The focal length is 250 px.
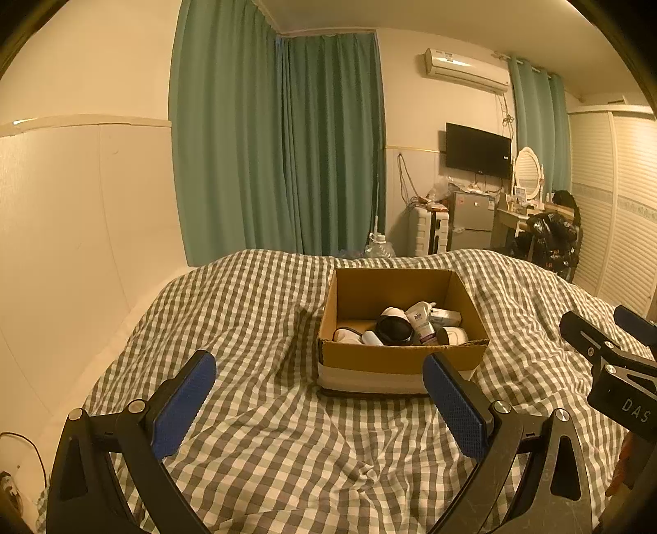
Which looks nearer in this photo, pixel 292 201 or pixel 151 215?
pixel 151 215

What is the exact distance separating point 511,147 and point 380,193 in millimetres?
1524

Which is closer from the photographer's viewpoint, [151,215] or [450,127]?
[151,215]

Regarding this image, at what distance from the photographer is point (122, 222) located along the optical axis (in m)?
0.520

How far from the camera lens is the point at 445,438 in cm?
23.7

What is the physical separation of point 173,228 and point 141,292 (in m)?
0.264

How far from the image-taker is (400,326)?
0.376 meters

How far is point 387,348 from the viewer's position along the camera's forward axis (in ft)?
0.890

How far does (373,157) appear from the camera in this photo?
2127 millimetres

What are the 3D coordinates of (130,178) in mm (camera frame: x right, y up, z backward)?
(-536, 295, -528)

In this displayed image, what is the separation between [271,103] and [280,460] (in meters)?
2.331

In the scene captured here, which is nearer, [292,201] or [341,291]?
[341,291]

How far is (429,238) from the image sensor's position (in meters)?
1.839

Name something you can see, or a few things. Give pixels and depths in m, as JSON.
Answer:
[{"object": "bed", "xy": [263, 312], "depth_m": 0.456}, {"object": "open cardboard box", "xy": [400, 357], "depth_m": 0.274}, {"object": "black round jar", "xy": [394, 329], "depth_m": 0.374}, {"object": "white rounded container", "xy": [454, 336], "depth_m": 0.299}, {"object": "white tube", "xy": [421, 323], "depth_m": 0.365}]

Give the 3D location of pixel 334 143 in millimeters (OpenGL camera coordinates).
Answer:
(137, 1272, -2085)

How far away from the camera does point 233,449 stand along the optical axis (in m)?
0.181

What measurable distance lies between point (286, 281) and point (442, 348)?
34.1cm

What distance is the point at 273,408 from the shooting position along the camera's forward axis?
24.4 centimetres
